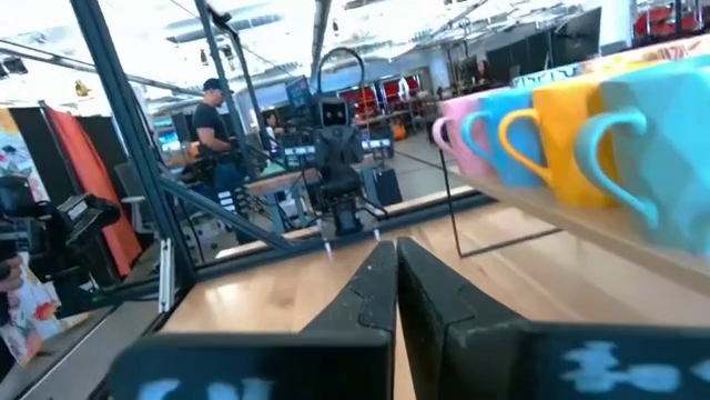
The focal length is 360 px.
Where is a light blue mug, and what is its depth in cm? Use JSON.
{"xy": [657, 96], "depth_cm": 18.0}
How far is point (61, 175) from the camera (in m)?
3.192
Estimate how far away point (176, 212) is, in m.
0.746
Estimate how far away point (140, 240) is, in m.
4.008
